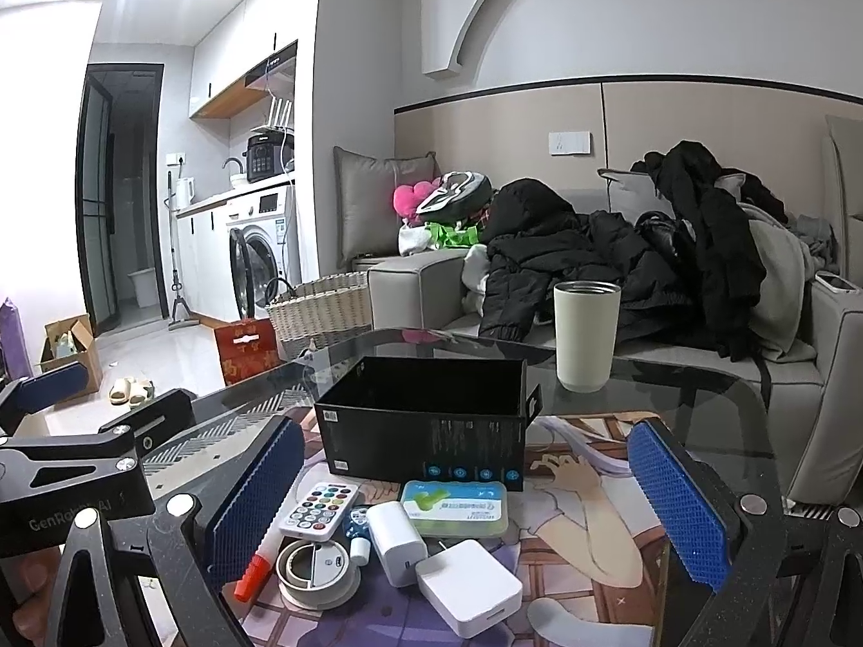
Q1. What distance separates the green-white tin from the camera in centimeters? Roughly is fine. Just the number.
A1. 25

Q2. I need to know which is nearer the camera, the cream tumbler or the white charger.
A2. white charger

Q3. What is the longest dimension of the cream tumbler in centimeters? Roughly is fine. Just the number.
A3. 14

Q4. how far is the cream tumbler at pixel column 585, row 335 from the open black box at pixel column 426, row 419 in real life
[centimeters] Roughly is fine. Just the number.
A4. 24

Q5. Need to know the nearer one: the tape roll or the open black box.
A5. tape roll

Q6. What's the actual width across the cream tumbler in centimeters? Roughly is fine. Just the number.
A6. 7

Q7. I'd like to know which is nearer the camera: the white square adapter or the printed mat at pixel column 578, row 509.
A7. white square adapter

